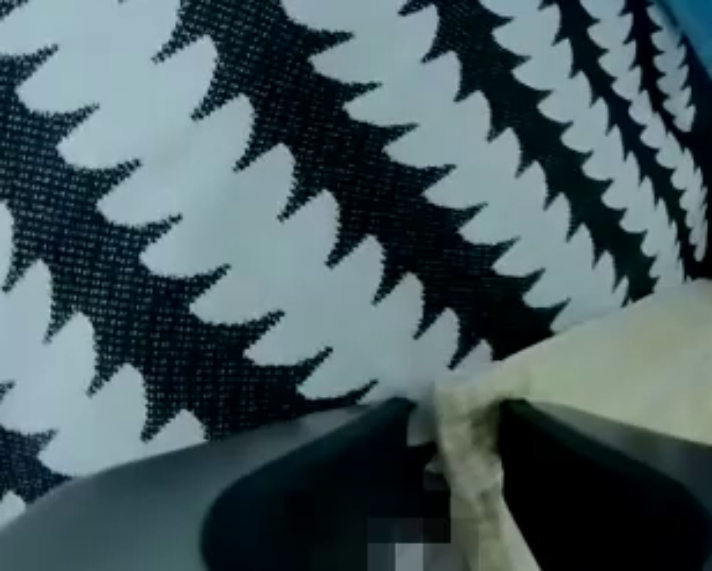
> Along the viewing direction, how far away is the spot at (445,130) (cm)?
9.9
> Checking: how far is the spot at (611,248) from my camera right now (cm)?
12.8
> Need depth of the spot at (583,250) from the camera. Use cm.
12.2
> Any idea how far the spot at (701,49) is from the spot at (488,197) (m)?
0.192
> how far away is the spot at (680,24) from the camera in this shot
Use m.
0.112
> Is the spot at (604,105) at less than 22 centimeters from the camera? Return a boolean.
true
